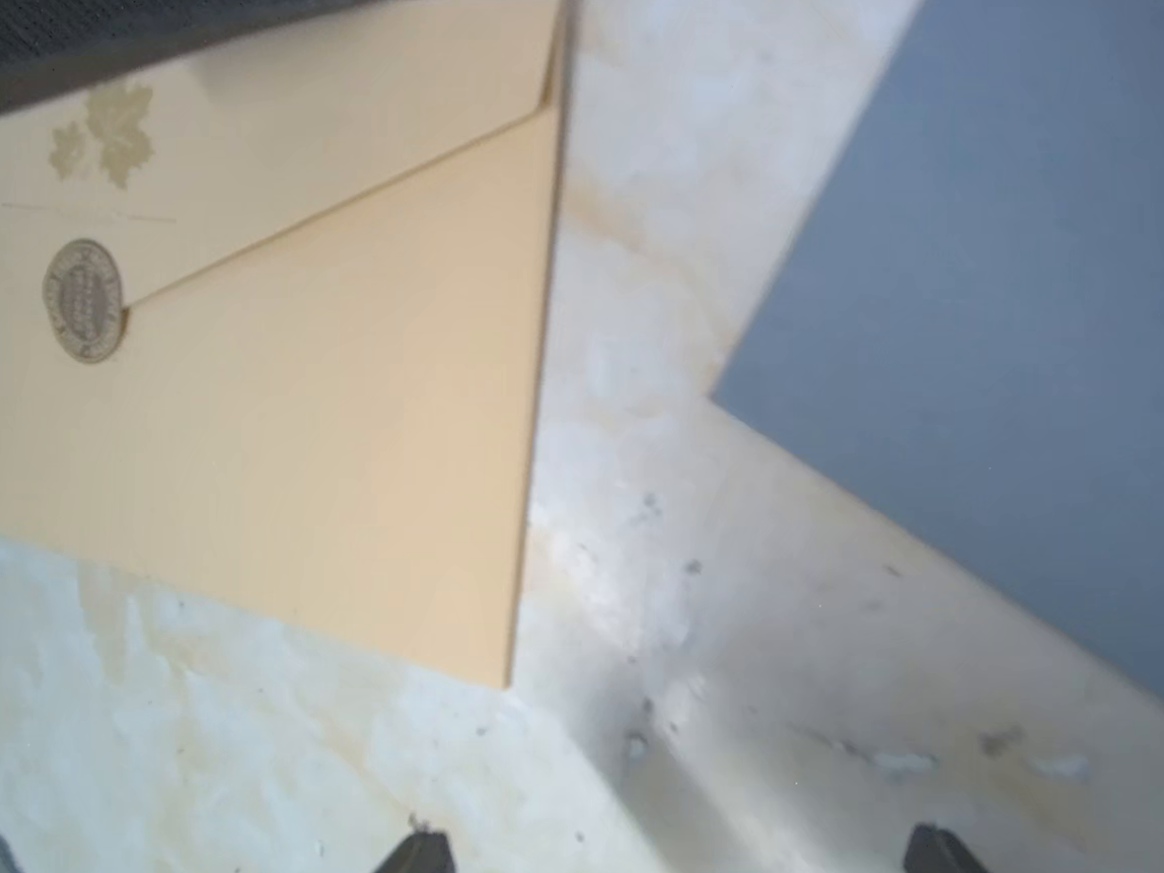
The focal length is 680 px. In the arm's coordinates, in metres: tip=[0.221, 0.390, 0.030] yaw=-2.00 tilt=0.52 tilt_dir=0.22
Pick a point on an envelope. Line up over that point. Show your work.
Envelope: pixel (306, 182)
Where the gripper would land: (717, 791)
Gap right in the picture ≈ -0.079 m
Gap up in the picture ≈ 0.097 m
Picture right, in the arm's axes = (cos(yaw), sin(yaw)) = (cos(-2.00), sin(-2.00)) = (-0.416, -0.909)
Picture up, in the arm's axes = (-sin(yaw), cos(yaw)) = (0.909, -0.416)
Move = gap right × picture right + gap up × picture up = -0.079 × (-0.416, -0.909) + 0.097 × (0.909, -0.416) = (0.121, 0.031) m
Goal = tip + move = (0.221, 0.390) + (0.121, 0.031) = (0.342, 0.421) m
Length of the move = √(0.121² + 0.031²) = 0.125 m
Lined up already (within 0.02 m)? 0.125 ≥ 0.02, so no
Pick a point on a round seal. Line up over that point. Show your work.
Round seal: pixel (83, 279)
Where the gripper would land: (717, 791)
Gap right in the picture ≈ -0.143 m
Gap up in the picture ≈ 0.083 m
Picture right, in the arm's axes = (cos(yaw), sin(yaw)) = (cos(-2.00), sin(-2.00)) = (-0.416, -0.909)
Picture up, in the arm's axes = (-sin(yaw), cos(yaw)) = (0.909, -0.416)
Move = gap right × picture right + gap up × picture up = -0.143 × (-0.416, -0.909) + 0.083 × (0.909, -0.416) = (0.135, 0.095) m
Goal = tip + move = (0.221, 0.390) + (0.135, 0.095) = (0.356, 0.485) m
Length of the move = √(0.135² + 0.095²) = 0.165 m
Lined up already (within 0.02 m)? 0.165 ≥ 0.02, so no
